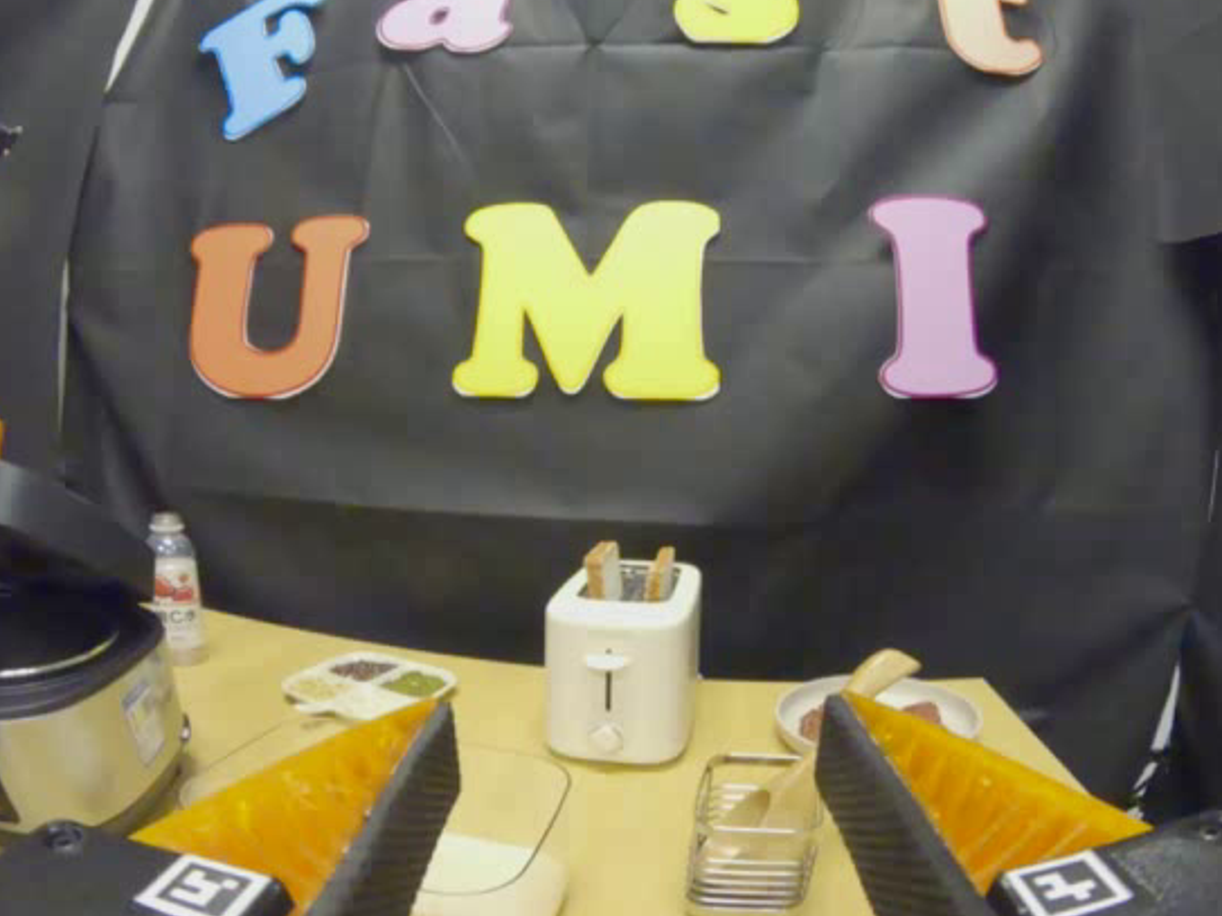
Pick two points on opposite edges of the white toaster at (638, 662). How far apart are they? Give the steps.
Physical size ≈ 12.4 cm
Opposite edges: (545, 658), (696, 665)
Size in pixels = sqrt((696 - 545)^2 + (665 - 658)^2) = 151 px
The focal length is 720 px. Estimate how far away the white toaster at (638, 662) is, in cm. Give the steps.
Distance = focal length * physical size / size in pixels = 720 * 12.4 / 151 = 59.1 cm
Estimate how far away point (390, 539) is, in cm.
92.5
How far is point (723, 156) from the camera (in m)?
0.90
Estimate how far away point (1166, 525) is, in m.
0.77
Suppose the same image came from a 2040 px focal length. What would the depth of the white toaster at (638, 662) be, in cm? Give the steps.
Distance = focal length * physical size / size in pixels = 2040 * 12.4 / 151 = 167.5 cm
